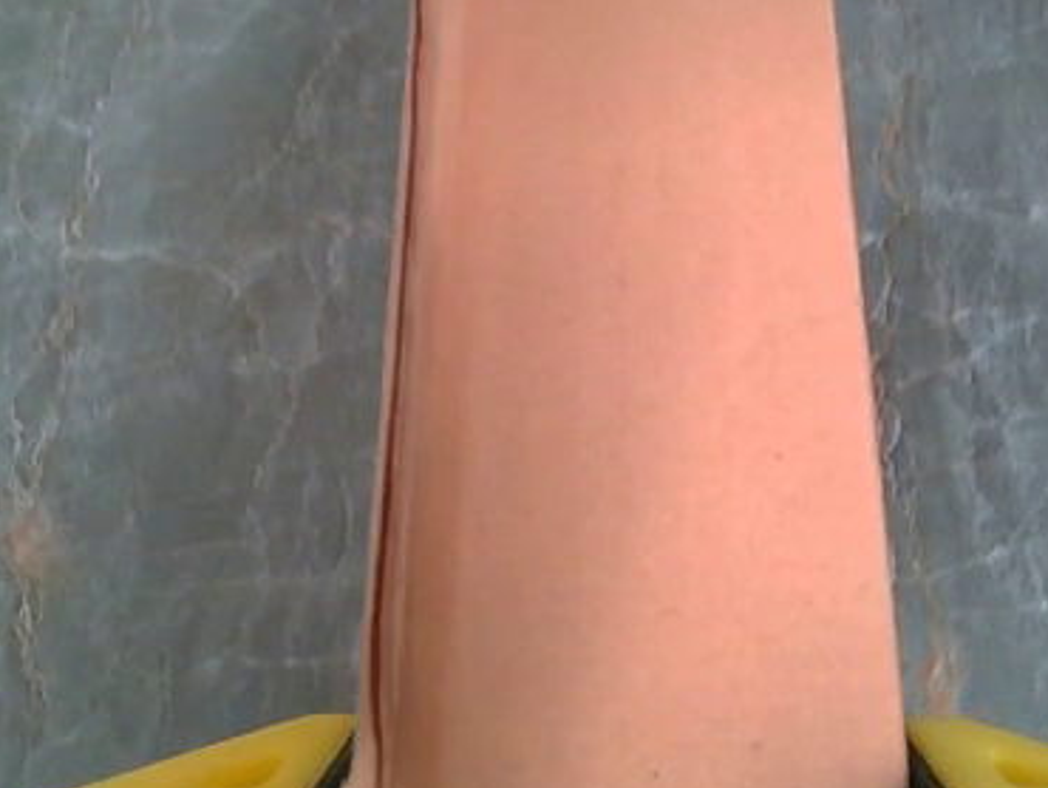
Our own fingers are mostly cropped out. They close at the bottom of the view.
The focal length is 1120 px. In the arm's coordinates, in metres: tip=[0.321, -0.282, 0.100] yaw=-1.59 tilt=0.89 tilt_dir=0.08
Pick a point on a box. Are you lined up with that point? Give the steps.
Box: at (616, 381)
Going straight down, the gripper lands at: (632, 766)
Offset right in the image ≈ 0.001 m
Offset up in the image ≈ 0.029 m
Image right, in the arm's axes = (cos(yaw), sin(yaw)) = (cos(-1.59), sin(-1.59)) = (-0.019, -1.000)
Image up, in the arm's axes = (-sin(yaw), cos(yaw)) = (1.000, -0.019)
Move = offset right × image right + offset up × image up = 0.001 × (-0.019, -1.000) + 0.029 × (1.000, -0.019) = (0.029, -0.002) m
New position = tip + move = (0.321, -0.282) + (0.029, -0.002) = (0.350, -0.284) m
Length of the move = √(0.029² + (-0.002)²) = 0.029 m
Lined up (within 0.02 m)? 0.029 ≥ 0.02, so no
